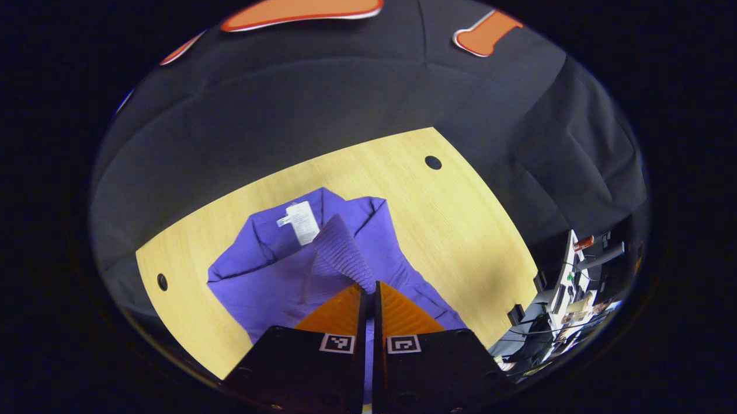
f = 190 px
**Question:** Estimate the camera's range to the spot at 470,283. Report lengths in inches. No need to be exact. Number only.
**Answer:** 15

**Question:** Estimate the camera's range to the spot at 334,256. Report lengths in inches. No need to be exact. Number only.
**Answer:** 6

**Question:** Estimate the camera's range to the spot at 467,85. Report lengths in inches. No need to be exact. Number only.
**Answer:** 13

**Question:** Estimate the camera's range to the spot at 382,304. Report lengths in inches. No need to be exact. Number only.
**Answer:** 4

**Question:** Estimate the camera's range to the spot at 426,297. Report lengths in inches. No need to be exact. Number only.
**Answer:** 14

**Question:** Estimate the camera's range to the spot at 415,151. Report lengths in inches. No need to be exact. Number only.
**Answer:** 21

